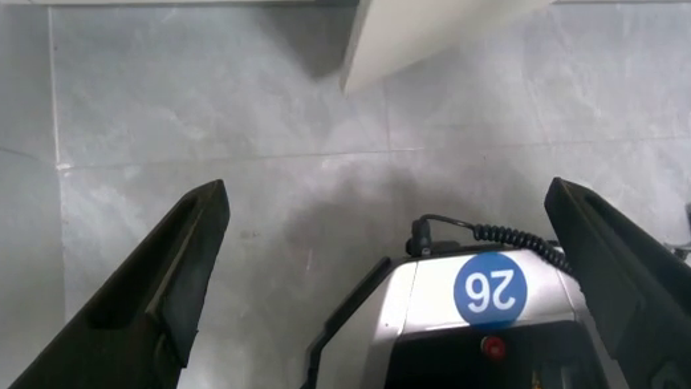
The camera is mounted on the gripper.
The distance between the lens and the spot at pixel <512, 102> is 80.4 centimetres.
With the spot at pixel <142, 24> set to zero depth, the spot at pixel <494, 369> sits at -21.8 centimetres.
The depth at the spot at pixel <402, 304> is 51.6 centimetres.
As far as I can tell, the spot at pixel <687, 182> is 84.7 centimetres from the camera.
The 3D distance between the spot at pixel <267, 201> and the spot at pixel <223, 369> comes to 29.4 centimetres.
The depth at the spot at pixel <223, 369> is 71.9 centimetres.
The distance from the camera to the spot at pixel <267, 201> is 74.3 centimetres.
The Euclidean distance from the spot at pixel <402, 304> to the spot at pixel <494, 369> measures 14.3 centimetres.
